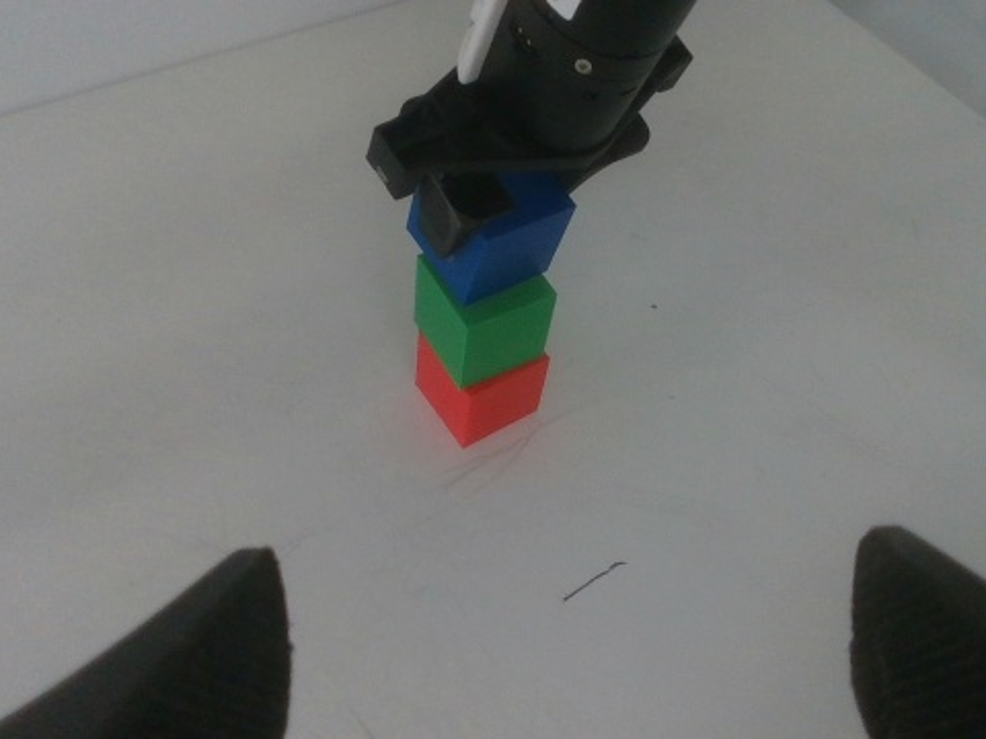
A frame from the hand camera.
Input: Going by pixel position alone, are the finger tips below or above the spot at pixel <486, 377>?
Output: below
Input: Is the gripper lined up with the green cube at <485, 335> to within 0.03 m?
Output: no
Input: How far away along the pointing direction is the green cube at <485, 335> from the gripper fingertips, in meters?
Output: approx. 0.319 m
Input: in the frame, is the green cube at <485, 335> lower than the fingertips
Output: no
